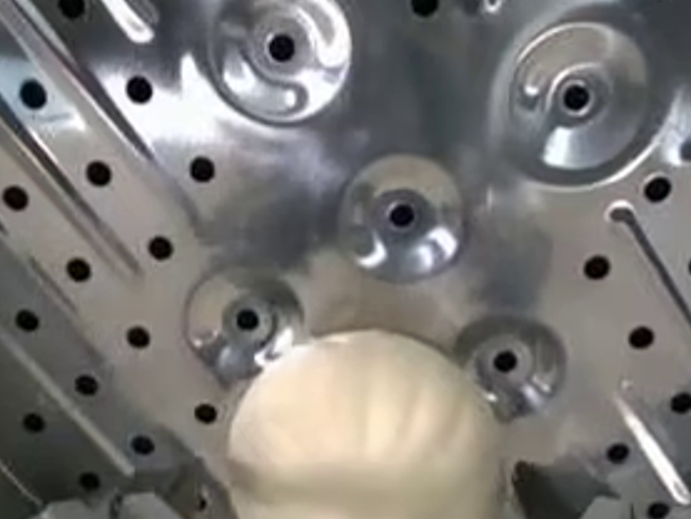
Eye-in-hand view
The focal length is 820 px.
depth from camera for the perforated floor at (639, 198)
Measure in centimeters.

21.3 cm

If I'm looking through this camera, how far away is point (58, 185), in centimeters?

21.2 cm

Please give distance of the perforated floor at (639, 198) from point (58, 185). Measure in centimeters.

15.1 cm

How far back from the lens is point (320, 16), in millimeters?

198 mm

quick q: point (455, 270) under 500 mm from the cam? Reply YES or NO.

YES

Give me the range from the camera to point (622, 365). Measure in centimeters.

23.0 cm

